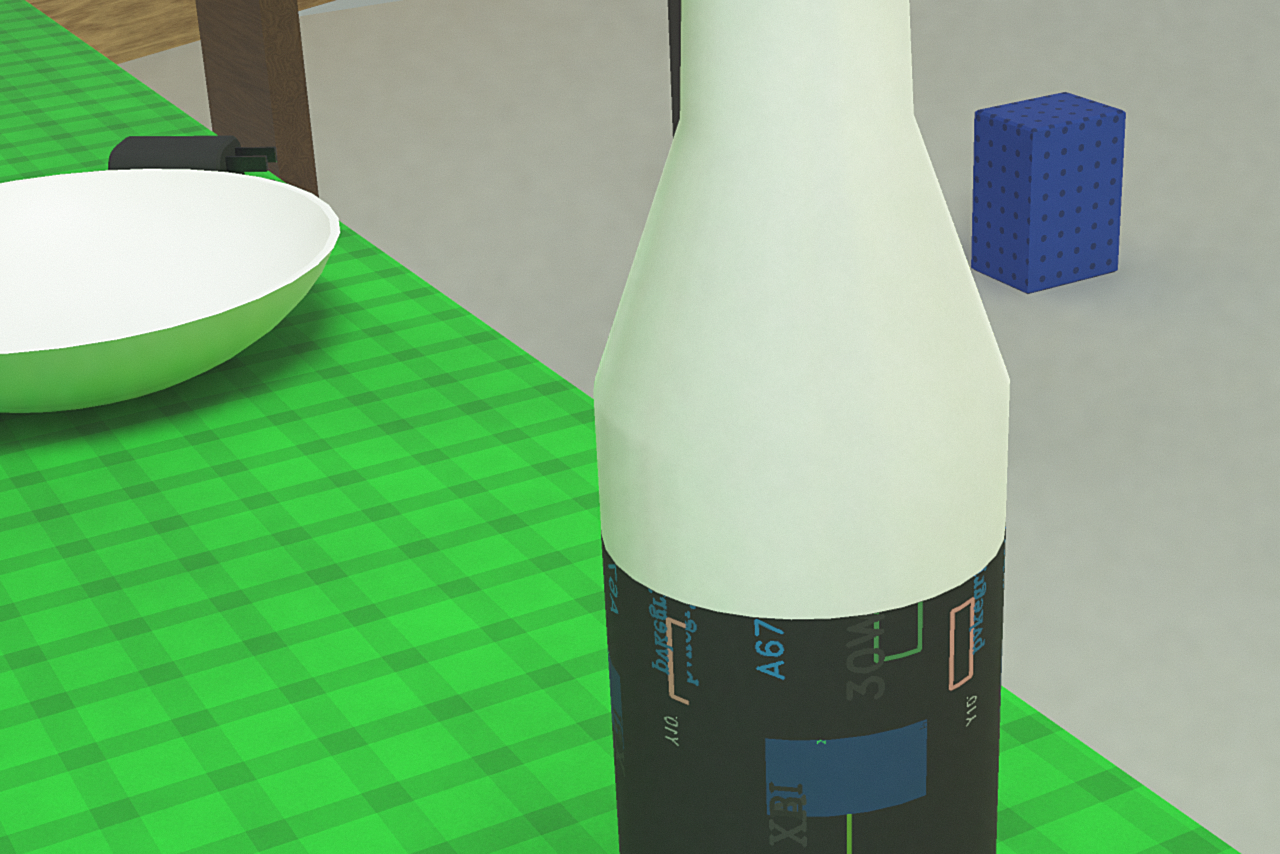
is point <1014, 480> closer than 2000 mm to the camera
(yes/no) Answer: No
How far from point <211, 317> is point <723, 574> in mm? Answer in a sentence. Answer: distance from point <723, 574> to point <211, 317> is roughly 369 mm
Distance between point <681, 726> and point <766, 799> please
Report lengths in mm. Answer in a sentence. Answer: The segment joining point <681, 726> and point <766, 799> has a length of 16 mm.
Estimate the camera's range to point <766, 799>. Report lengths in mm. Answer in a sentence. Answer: Measured from the camera, point <766, 799> is 298 mm away.
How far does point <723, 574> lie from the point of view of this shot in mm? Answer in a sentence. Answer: Along the camera's viewing axis, point <723, 574> is 285 mm out.
